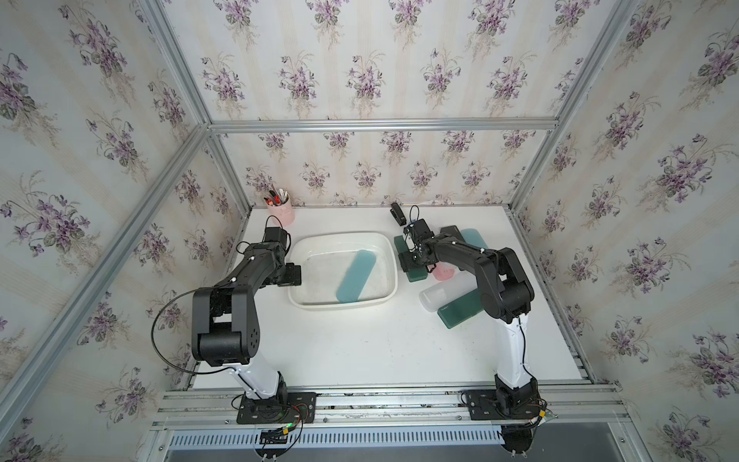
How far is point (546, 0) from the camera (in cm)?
74.6
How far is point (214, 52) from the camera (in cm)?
80.7
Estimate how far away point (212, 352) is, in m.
0.46
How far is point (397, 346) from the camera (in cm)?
85.7
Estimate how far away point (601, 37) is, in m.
0.78
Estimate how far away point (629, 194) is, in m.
0.76
